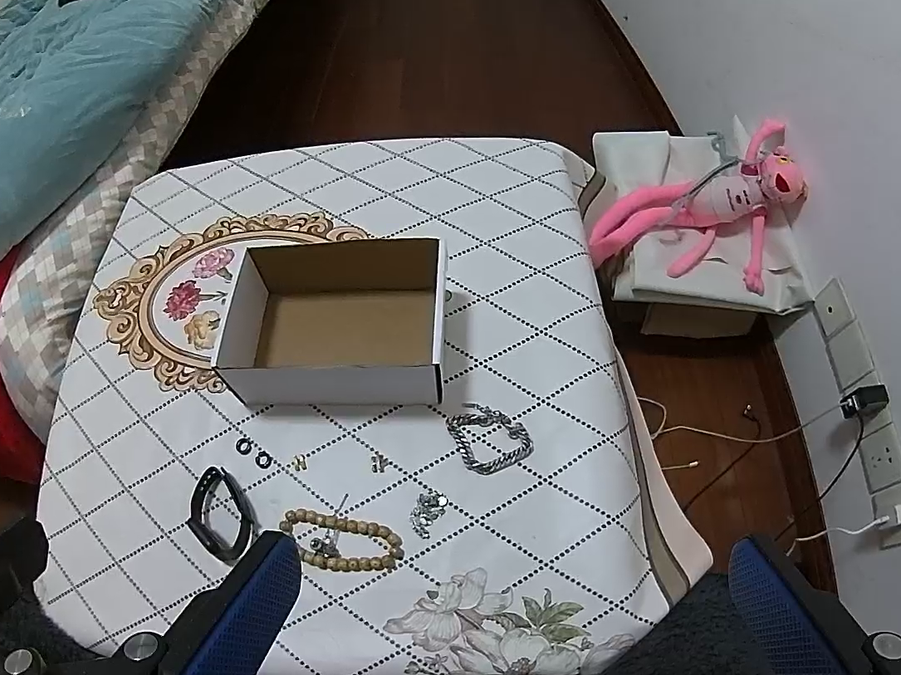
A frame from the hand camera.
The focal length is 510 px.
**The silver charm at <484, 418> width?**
Something like 5.2 cm.

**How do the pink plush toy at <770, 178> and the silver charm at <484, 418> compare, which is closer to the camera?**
Going with the silver charm.

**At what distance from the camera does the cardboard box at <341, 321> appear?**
Somewhere near 44.3 cm.

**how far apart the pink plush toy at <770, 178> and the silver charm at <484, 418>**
Somewhere around 67.5 cm.

